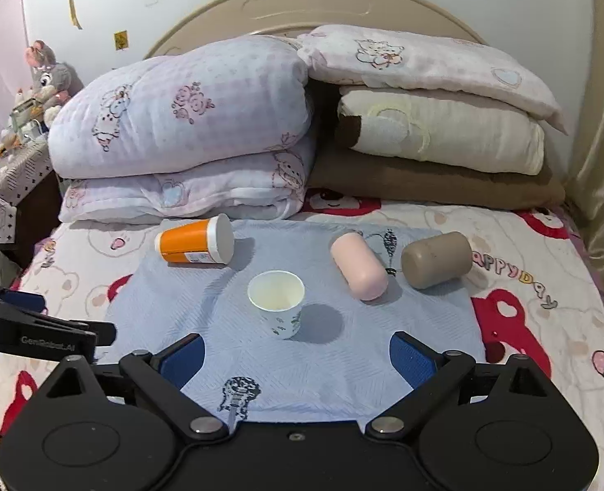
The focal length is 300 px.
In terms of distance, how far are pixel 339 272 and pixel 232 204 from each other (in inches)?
10.00

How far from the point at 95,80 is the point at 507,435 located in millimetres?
923

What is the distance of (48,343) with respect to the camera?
125 millimetres

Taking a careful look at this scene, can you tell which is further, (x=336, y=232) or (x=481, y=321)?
(x=336, y=232)

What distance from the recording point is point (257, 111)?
1.576 feet

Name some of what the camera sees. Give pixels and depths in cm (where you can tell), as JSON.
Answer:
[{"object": "orange cup", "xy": [194, 247], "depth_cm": 49.1}, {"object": "paper cup", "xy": [277, 307]}]

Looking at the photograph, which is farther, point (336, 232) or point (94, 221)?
point (94, 221)

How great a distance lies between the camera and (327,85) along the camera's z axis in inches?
24.26

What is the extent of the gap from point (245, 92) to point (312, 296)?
353mm

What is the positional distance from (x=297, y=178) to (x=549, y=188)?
604 mm

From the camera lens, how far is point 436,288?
0.46 meters

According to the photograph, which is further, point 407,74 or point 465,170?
point 465,170

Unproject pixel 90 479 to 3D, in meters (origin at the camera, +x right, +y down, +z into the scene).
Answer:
(-0.035, 0.038, 0.030)

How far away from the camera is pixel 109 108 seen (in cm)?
49.5

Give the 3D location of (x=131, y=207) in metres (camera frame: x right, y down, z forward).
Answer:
(-0.380, -0.090, 0.608)

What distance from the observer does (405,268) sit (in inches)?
18.19

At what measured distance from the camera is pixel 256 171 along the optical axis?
1.858 feet

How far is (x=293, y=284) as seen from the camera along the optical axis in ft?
1.28
